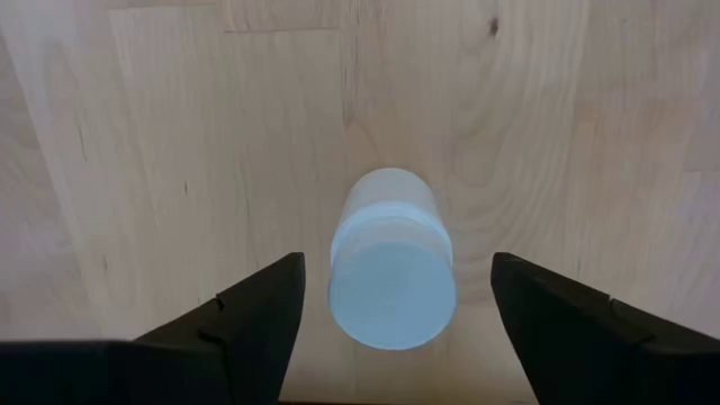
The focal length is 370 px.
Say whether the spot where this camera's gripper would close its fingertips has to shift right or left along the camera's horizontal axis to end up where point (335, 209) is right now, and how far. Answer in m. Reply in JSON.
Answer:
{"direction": "left", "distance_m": 0.023}

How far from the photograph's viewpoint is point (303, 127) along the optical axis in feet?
0.54

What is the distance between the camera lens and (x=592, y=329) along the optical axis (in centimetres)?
6.5

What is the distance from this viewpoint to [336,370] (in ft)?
0.70

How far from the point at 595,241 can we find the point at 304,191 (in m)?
0.14

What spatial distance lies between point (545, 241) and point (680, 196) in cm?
6.2

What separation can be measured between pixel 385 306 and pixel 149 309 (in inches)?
6.65

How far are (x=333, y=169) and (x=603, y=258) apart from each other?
0.14m

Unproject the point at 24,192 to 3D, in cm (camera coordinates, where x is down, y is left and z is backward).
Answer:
(-0.6, 17.5, -18.6)

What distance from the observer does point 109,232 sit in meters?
0.19

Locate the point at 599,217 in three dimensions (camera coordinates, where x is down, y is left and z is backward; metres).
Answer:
(0.006, -0.113, -0.172)

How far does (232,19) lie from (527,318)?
15.5 cm

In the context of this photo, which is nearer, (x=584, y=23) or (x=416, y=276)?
(x=416, y=276)

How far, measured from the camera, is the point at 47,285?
8.13 inches

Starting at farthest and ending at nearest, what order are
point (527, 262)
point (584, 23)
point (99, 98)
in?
1. point (99, 98)
2. point (584, 23)
3. point (527, 262)

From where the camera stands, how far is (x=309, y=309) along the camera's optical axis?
0.659 ft

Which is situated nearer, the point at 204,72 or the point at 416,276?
the point at 416,276

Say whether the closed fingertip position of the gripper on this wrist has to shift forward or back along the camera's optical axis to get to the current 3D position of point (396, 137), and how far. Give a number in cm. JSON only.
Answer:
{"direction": "forward", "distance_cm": 5.6}

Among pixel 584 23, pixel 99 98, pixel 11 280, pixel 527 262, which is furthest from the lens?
pixel 11 280

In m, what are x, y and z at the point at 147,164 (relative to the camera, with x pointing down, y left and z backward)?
(-0.019, 0.105, -0.177)

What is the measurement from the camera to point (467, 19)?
146mm

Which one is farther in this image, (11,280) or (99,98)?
(11,280)

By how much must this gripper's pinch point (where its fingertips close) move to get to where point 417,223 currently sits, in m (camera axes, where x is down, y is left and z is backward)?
(-0.013, -0.006, 0.000)

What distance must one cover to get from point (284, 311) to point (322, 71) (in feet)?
0.36

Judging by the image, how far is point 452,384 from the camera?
0.21 meters

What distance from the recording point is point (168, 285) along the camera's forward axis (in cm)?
20.1

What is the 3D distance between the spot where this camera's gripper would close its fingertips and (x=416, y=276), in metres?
0.009
